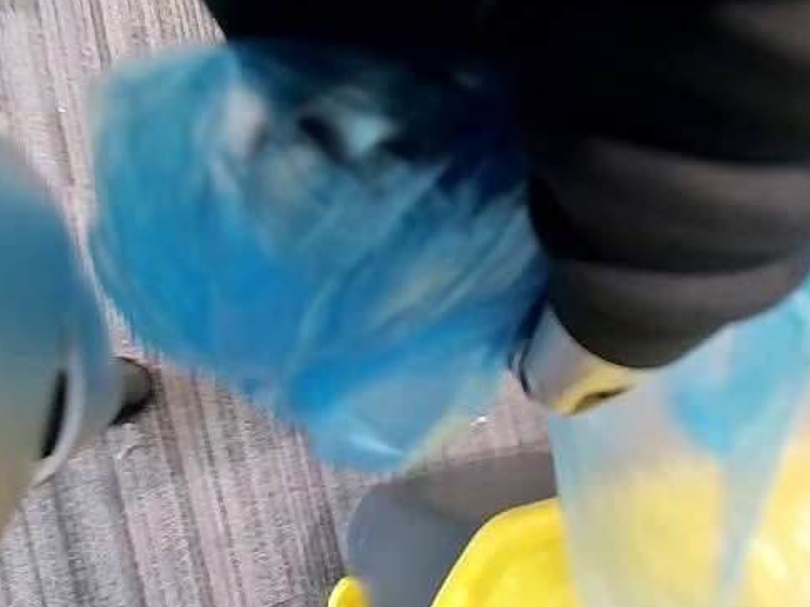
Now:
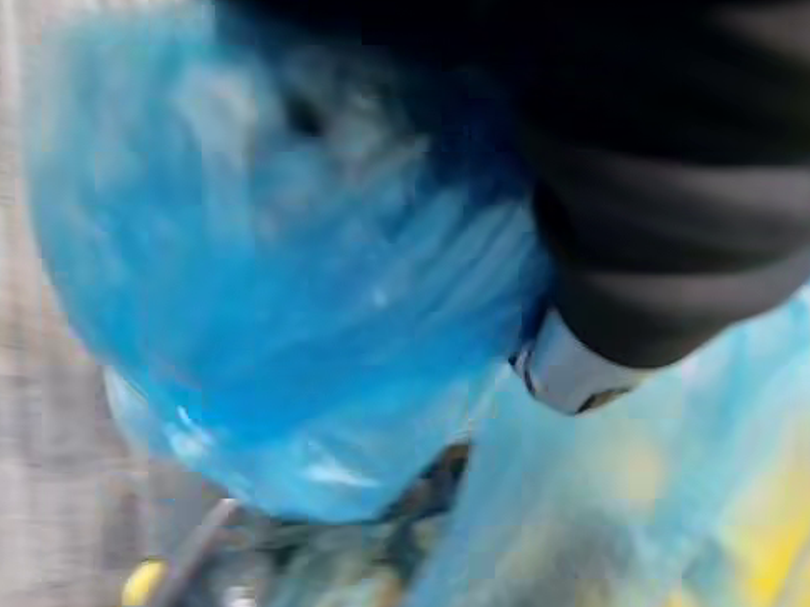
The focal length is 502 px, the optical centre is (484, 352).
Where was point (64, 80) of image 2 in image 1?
moved
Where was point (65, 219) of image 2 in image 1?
moved
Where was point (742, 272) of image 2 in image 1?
on the gripper
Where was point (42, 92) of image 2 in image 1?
moved
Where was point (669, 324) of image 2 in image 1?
on the gripper
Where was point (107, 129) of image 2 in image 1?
moved
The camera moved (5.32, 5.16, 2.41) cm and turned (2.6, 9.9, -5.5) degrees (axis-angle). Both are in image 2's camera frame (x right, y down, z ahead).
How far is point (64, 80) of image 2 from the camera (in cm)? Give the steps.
In image 1: it moved, so can't triangulate
Depth ~ 6.3 cm
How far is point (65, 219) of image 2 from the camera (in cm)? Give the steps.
In image 1: it moved, so can't triangulate
Depth ~ 7.3 cm
